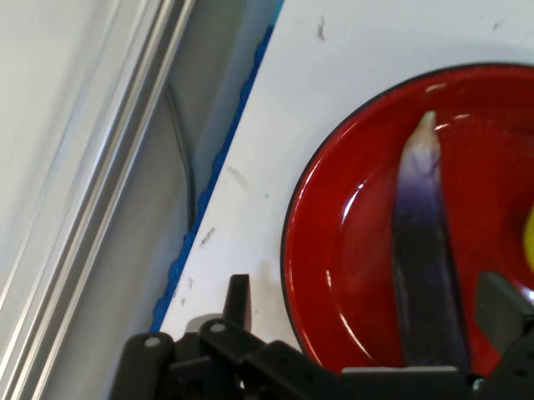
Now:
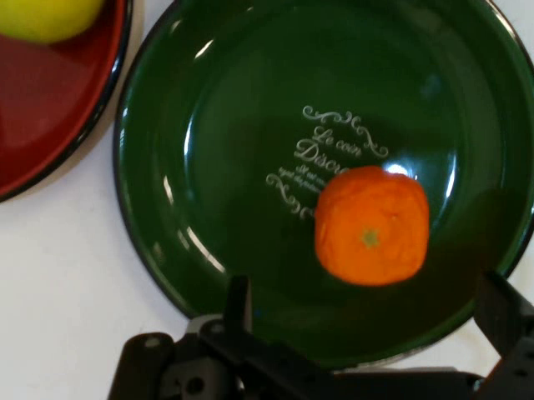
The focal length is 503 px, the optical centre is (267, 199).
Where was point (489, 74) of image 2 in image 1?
out of view
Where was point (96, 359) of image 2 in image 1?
out of view
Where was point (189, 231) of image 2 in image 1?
out of view
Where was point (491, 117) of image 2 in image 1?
out of view
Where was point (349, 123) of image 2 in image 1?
out of view
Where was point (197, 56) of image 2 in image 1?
out of view
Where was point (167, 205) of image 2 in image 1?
out of view
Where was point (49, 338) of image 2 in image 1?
out of view
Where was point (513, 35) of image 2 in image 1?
out of view
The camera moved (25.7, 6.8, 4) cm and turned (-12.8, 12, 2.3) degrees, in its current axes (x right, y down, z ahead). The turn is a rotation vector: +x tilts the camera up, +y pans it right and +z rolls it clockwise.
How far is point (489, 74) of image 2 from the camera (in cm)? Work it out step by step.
In image 1: out of view, so can't triangulate
Depth ≈ 26.7 cm
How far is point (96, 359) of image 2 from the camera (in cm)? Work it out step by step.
In image 1: out of view, so can't triangulate
Depth ≈ 32.5 cm
